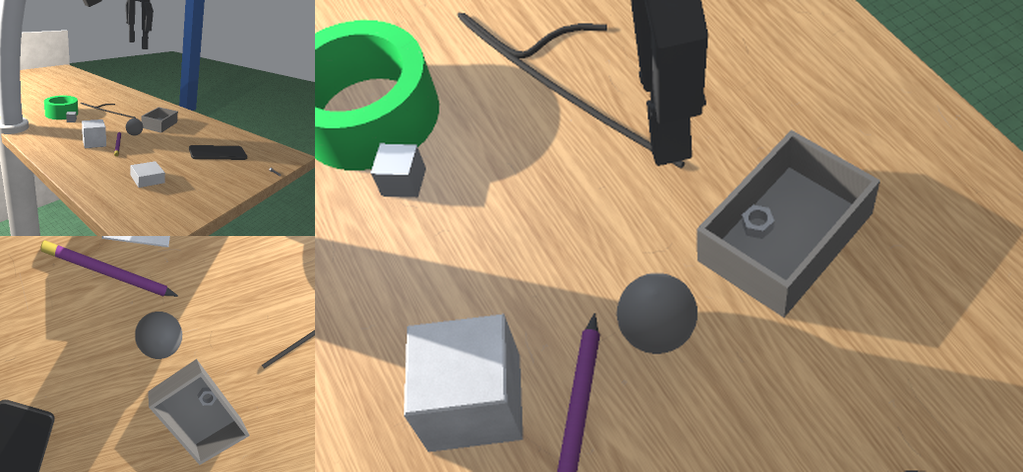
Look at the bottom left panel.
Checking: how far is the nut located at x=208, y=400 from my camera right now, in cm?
about 40 centimeters
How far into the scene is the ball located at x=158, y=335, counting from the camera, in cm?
about 32 centimeters
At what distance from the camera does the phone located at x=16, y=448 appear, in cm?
about 41 centimeters
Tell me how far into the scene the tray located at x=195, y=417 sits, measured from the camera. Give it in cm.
about 41 centimeters
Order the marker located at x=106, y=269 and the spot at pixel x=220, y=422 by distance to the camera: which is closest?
the marker located at x=106, y=269
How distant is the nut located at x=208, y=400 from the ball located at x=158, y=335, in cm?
about 12 centimeters
